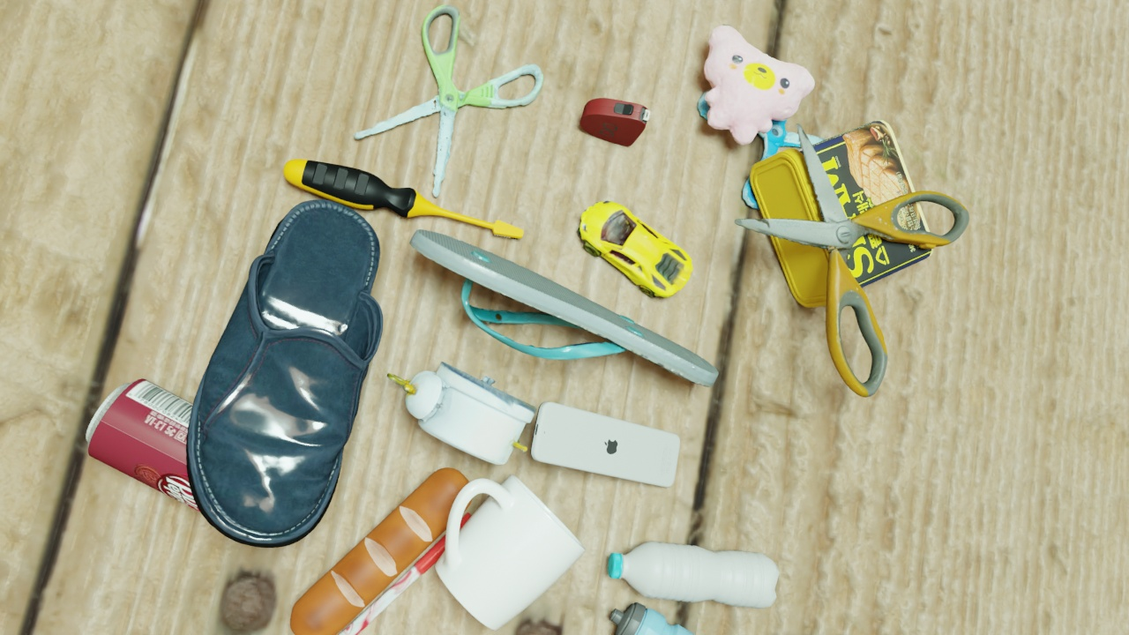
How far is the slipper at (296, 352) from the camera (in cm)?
56.8
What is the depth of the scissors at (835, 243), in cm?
65.0
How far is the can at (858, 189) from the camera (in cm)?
70.3
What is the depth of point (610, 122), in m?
0.677
